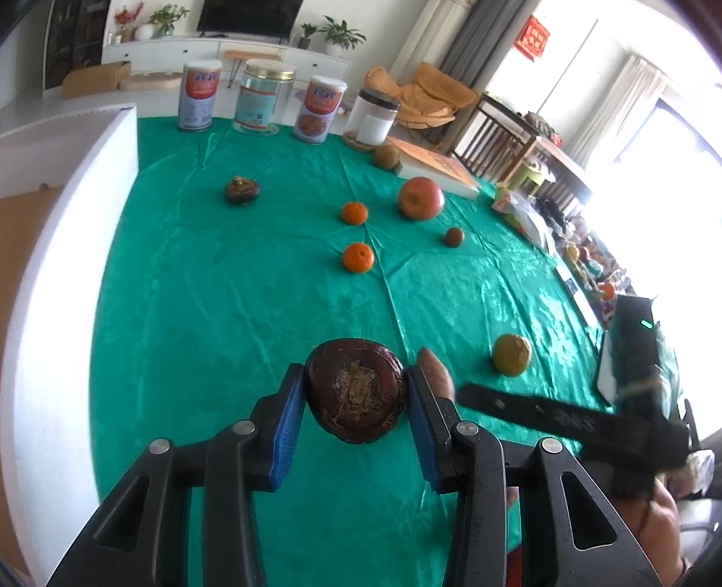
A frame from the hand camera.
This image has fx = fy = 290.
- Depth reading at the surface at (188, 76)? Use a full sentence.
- The range from the camera to the surface at (188, 76) is 29.1 centimeters.
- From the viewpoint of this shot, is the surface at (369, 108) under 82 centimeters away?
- yes
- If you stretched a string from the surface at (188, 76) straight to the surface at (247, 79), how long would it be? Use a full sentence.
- The surface at (247, 79) lies at a distance from the surface at (188, 76) of about 9.8 centimeters.
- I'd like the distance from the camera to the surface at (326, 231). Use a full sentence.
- The camera sees the surface at (326, 231) at a depth of 33.9 centimeters.
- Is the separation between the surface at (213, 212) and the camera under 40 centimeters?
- yes
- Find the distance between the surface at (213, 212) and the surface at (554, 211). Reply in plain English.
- Straight-line distance, the surface at (213, 212) to the surface at (554, 211): 108.6 centimeters.
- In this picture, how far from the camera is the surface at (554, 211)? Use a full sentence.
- The z-distance from the camera to the surface at (554, 211) is 88.2 centimeters.
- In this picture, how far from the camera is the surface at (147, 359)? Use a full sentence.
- From the viewpoint of this photo, the surface at (147, 359) is 17.7 centimeters away.
